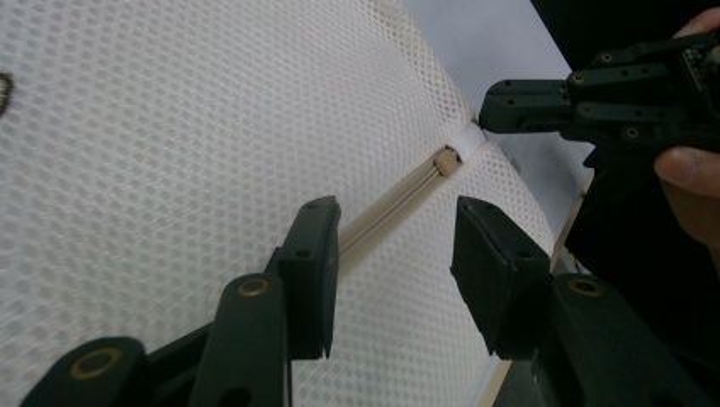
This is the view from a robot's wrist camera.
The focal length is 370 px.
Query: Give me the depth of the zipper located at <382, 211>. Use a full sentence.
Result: From the lens, the zipper located at <382, 211> is about 15.7 cm away.
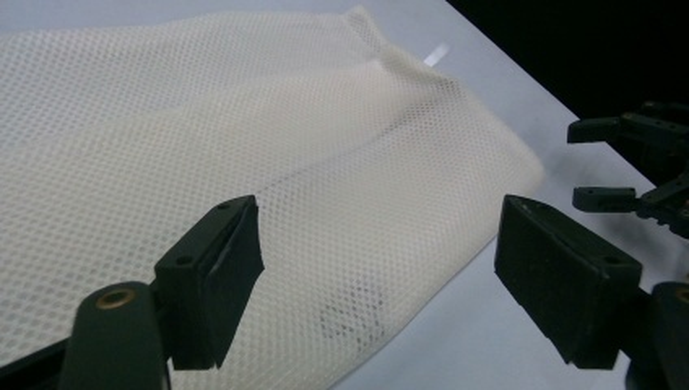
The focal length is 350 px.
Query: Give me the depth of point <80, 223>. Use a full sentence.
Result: From the lens, point <80, 223> is about 18.1 cm away.
